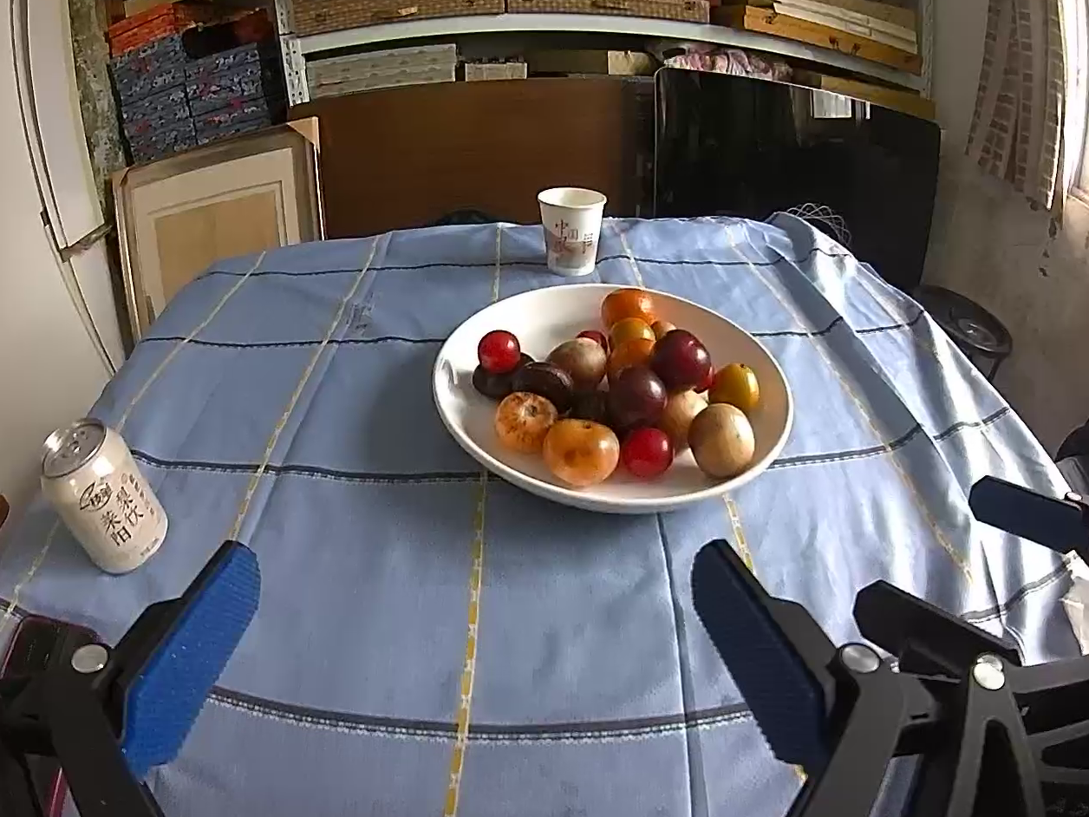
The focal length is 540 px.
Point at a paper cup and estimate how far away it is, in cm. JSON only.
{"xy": [570, 212], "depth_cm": 51.7}
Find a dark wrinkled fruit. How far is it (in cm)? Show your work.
Position in the image: (547, 381)
Edges: (518, 370), (573, 396)
Size in pixels = √((573 − 518)² + (396 − 370)²) = 61 px
Real size ≈ 4.0 cm
Depth = focal length × real size ÷ size in pixels = 540 × 4.0 ÷ 61 = 35.4 cm
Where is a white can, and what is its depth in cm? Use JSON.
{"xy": [94, 483], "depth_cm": 24.7}
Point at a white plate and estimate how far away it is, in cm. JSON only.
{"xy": [551, 314], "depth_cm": 45.9}
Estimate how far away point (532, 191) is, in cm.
131.9
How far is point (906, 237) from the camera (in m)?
1.17
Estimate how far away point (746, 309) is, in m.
0.50
